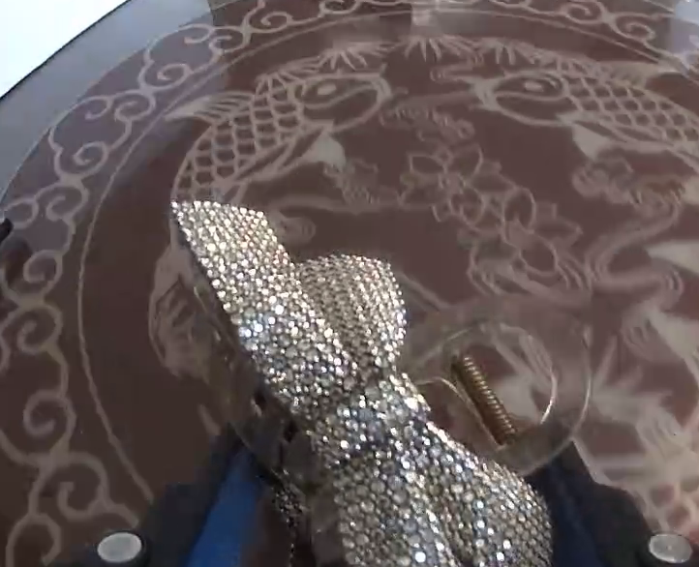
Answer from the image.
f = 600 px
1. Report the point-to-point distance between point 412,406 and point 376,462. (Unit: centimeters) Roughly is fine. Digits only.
1
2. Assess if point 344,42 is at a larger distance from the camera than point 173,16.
nope
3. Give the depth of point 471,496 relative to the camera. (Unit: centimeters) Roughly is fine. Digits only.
9
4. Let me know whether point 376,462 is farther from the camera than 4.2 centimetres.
yep
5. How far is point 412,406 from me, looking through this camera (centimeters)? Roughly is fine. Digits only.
10
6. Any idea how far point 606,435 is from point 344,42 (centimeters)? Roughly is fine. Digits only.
18
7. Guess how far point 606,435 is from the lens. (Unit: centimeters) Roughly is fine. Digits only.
13
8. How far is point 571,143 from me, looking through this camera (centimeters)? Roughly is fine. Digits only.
18
